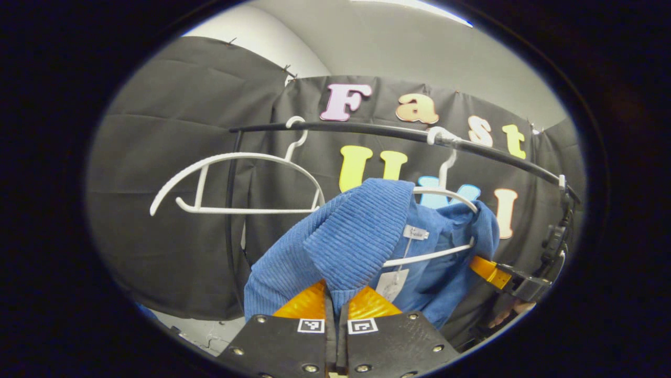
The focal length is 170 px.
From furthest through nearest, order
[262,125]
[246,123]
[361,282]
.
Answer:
[246,123], [262,125], [361,282]

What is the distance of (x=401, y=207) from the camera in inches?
4.85

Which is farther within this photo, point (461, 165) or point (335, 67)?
point (335, 67)

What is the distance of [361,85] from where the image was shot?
0.860 metres

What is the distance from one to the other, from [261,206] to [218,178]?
0.997ft

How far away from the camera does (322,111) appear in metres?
0.921

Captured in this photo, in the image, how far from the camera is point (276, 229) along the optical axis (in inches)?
33.30

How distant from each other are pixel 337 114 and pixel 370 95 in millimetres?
260

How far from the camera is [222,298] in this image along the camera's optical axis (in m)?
0.676

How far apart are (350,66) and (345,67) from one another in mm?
97

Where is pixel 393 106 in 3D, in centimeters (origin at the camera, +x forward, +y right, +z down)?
(82.0, 34.3, -56.9)

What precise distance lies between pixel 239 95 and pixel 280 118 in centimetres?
33.7

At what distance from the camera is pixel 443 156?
737mm

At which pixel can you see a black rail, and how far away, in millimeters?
(367,128), 237 millimeters

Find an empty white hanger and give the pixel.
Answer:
[236,181]

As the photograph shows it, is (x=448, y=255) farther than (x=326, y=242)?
Yes

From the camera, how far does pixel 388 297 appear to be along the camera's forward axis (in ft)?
0.578

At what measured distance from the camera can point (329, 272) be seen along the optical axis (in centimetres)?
10.0

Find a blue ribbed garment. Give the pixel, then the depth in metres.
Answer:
[361,236], 0.110 metres

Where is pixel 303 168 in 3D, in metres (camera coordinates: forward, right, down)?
(0.880, -0.168, -0.144)
